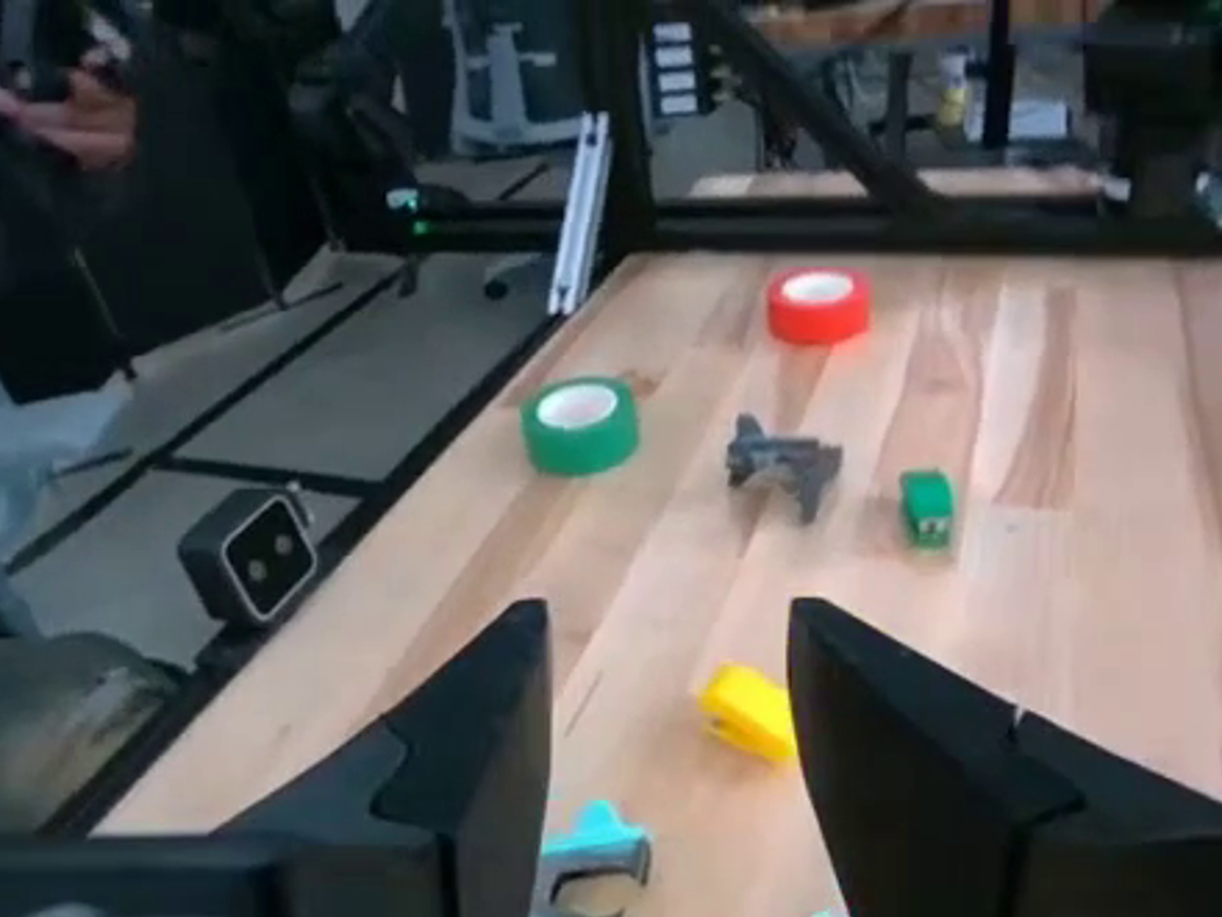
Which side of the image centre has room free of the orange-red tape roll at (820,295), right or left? left
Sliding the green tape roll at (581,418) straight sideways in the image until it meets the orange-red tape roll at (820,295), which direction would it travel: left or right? right
